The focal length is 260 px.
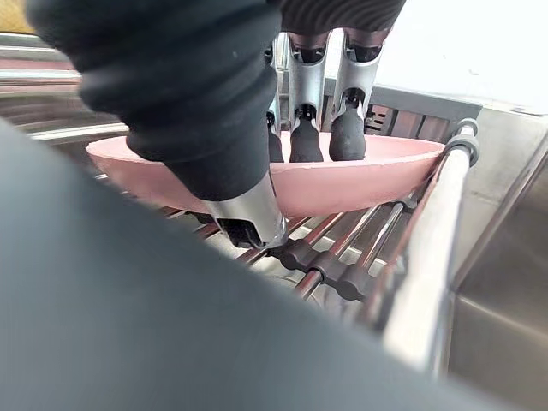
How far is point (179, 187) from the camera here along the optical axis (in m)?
0.10

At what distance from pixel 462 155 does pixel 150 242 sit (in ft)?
0.44

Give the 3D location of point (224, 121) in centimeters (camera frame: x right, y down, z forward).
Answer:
(-0.9, -2.0, 5.4)

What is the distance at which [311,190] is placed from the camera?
0.09 meters

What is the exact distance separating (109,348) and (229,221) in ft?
0.15

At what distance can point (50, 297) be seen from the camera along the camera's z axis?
0.05 metres

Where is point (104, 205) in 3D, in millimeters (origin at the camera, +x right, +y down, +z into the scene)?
(-47, -3, 74)

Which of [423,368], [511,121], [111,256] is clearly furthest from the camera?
[511,121]

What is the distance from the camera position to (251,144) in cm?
6.2

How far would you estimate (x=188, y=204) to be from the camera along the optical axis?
0.10m

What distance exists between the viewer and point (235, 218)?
0.08 metres

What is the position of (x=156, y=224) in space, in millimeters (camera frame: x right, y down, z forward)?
(-30, 3, 70)

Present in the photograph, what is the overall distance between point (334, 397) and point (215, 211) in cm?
5.3

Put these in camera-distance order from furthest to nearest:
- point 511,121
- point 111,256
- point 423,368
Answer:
point 511,121 → point 111,256 → point 423,368

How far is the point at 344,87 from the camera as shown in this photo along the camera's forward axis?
0.14 meters

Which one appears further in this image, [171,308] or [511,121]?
[511,121]

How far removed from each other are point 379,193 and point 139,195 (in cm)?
9.6

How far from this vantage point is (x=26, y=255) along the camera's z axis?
0.218 feet

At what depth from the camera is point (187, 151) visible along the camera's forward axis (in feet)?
0.18

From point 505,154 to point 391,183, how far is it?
14.39 inches

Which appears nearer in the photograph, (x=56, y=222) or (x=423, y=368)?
(x=423, y=368)

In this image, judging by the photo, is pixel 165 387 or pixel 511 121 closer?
pixel 165 387

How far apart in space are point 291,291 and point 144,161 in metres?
0.07
